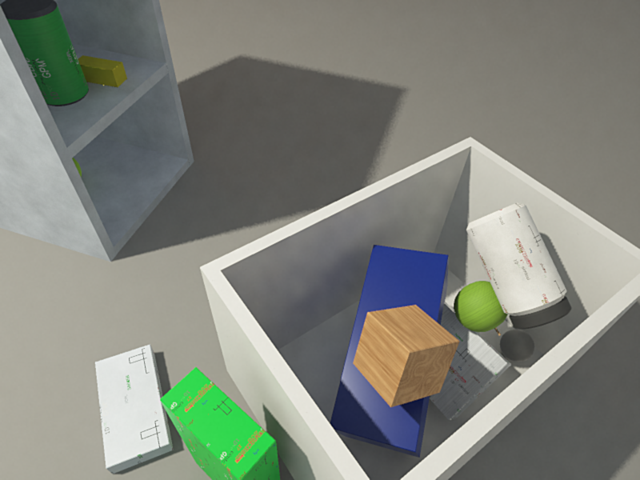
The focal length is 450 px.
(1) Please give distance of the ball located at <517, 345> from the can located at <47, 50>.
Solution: Approximately 70.2cm
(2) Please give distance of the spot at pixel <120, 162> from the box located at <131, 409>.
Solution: Approximately 48.4cm
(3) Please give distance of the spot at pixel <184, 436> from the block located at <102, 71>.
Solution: Approximately 50.9cm
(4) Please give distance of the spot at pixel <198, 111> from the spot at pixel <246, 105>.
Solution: Approximately 10.6cm
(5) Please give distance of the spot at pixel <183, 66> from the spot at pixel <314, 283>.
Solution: Approximately 80.5cm
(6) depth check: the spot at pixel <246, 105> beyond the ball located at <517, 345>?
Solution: Yep
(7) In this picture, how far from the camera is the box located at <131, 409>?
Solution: Approximately 53.2cm
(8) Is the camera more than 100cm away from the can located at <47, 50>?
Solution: Nope
